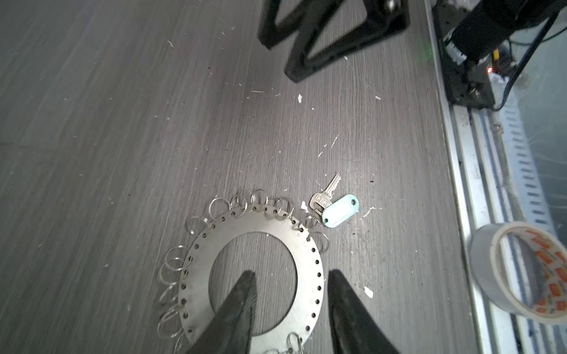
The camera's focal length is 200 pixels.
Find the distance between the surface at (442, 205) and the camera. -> around 24.6 cm
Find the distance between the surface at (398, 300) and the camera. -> around 20.7 cm
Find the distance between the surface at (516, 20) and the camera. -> around 24.6 cm
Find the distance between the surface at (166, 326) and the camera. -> around 17.7 cm
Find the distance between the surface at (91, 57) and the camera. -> around 25.0 cm
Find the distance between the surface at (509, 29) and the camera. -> around 25.7 cm
